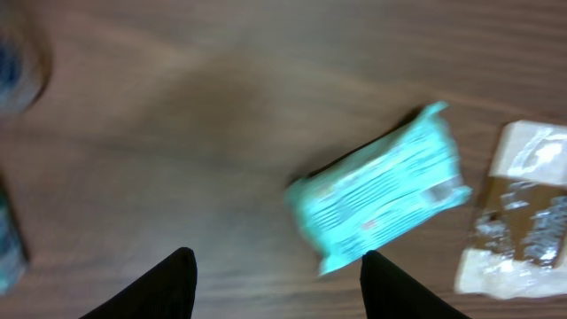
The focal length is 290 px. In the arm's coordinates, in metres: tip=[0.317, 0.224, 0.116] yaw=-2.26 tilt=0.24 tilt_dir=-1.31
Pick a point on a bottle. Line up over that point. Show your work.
Bottle: pixel (24, 58)
Going straight down, the gripper lands at: (258, 168)
Error right in the image ~ -0.145 m
Error up in the image ~ 0.075 m
Image right, in the arm's axes = (cos(yaw), sin(yaw)) = (cos(-2.26), sin(-2.26)) = (-0.636, -0.772)
Image up, in the arm's axes = (-sin(yaw), cos(yaw)) = (0.772, -0.636)
Move = error right * image right + error up * image up = -0.145 * (-0.636, -0.772) + 0.075 * (0.772, -0.636) = (0.150, 0.064) m
Goal = tip + move = (0.317, 0.224) + (0.150, 0.064) = (0.467, 0.288) m
Distance to move = sqrt(0.150**2 + 0.064**2) = 0.163 m
Lined up already (within 0.02 m)? 0.163 >= 0.02, so no
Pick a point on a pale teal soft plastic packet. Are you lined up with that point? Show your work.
Pale teal soft plastic packet: pixel (381, 191)
Going straight down, the gripper lands at: (258, 168)
Error right in the image ~ 0.081 m
Error up in the image ~ -0.011 m
Image right, in the arm's axes = (cos(yaw), sin(yaw)) = (cos(-2.26), sin(-2.26)) = (-0.636, -0.772)
Image up, in the arm's axes = (-sin(yaw), cos(yaw)) = (0.772, -0.636)
Move = error right * image right + error up * image up = 0.081 * (-0.636, -0.772) + (-0.011) * (0.772, -0.636) = (-0.060, -0.056) m
Goal = tip + move = (0.317, 0.224) + (-0.060, -0.056) = (0.257, 0.168) m
Distance to move = sqrt((-0.060)**2 + (-0.056)**2) = 0.082 m
Lined up (within 0.02 m)? 0.082 >= 0.02, so no
